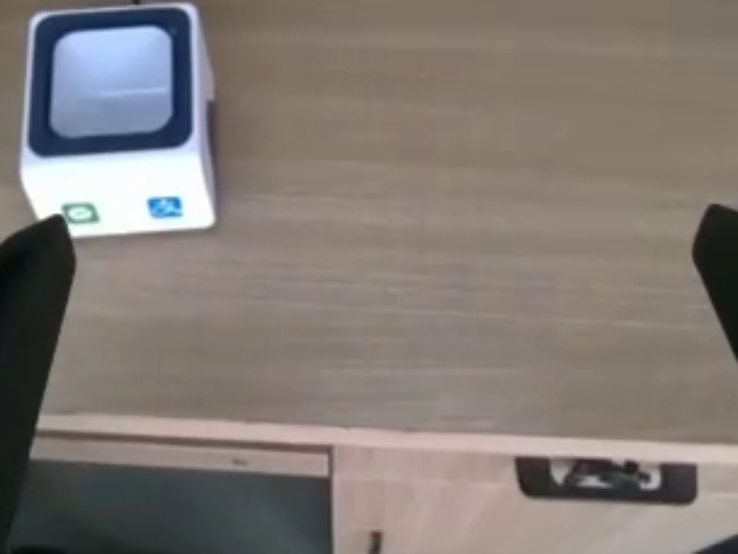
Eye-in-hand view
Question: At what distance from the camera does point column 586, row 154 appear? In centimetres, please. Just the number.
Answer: 50.3

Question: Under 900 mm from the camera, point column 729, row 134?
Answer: Yes.

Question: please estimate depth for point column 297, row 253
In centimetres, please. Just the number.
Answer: 44.9

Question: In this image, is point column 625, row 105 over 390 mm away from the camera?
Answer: Yes.

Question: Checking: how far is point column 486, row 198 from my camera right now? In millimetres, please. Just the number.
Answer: 480

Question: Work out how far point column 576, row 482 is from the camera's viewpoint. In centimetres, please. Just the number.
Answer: 47.6

